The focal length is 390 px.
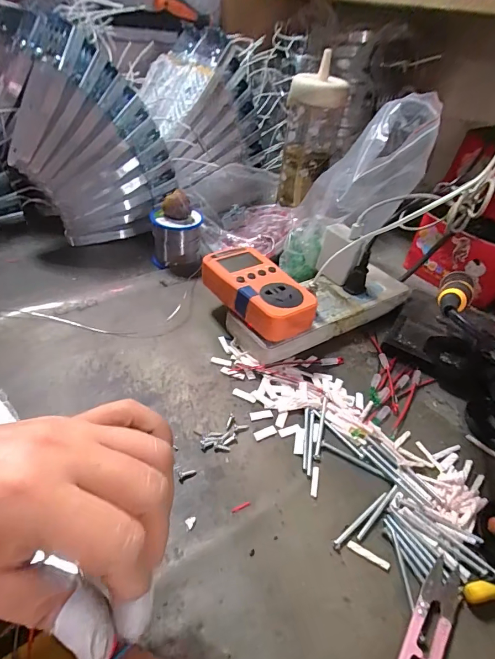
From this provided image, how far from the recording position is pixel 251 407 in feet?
1.148

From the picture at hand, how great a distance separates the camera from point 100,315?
42.4 cm

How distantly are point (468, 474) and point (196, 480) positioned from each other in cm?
22.2

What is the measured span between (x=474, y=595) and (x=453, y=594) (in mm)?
12

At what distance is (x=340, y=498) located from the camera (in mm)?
295

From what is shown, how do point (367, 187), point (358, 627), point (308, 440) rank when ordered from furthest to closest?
point (367, 187)
point (308, 440)
point (358, 627)

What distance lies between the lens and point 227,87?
0.553 meters

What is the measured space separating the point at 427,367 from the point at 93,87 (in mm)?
471

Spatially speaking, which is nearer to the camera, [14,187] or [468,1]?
[468,1]

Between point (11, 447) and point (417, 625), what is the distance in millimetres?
248

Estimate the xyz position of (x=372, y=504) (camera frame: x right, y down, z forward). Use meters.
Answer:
(0.094, 0.132, 0.293)

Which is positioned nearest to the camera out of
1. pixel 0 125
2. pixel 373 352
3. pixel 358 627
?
pixel 358 627

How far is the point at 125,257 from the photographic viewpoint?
531mm

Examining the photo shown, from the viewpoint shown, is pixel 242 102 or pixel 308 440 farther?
pixel 242 102

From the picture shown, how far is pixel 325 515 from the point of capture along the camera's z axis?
0.284 meters

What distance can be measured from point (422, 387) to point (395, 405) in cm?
4.6

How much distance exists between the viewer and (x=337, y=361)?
16.00 inches

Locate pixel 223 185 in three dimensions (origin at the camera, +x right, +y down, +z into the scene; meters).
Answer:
(-0.036, -0.216, 0.584)

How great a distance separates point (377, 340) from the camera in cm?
43.8

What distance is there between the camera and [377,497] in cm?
29.8

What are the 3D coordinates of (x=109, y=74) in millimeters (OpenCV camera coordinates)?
(-151, -281, 428)

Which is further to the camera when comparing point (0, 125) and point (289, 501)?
point (0, 125)

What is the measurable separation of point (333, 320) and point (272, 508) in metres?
0.206
